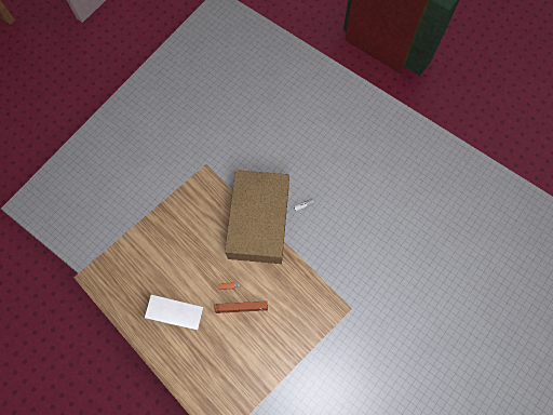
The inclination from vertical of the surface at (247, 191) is 90°.
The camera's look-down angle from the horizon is 71°.
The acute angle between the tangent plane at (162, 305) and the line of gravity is 74°.
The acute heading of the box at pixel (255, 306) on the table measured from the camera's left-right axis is 3°.
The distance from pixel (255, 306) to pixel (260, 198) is 24.1 centimetres.
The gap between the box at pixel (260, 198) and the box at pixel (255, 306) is 9.3 centimetres.
